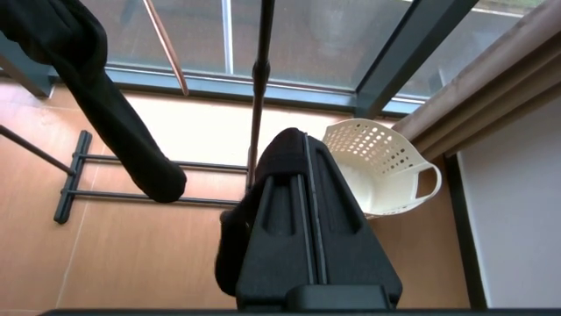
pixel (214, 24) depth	1.12 metres
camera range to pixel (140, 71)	1.39 metres
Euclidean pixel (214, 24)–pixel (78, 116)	0.80 metres
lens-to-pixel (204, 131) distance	1.39 metres
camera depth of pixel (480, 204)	1.26 metres
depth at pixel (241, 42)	1.21 metres
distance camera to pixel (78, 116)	1.33 metres
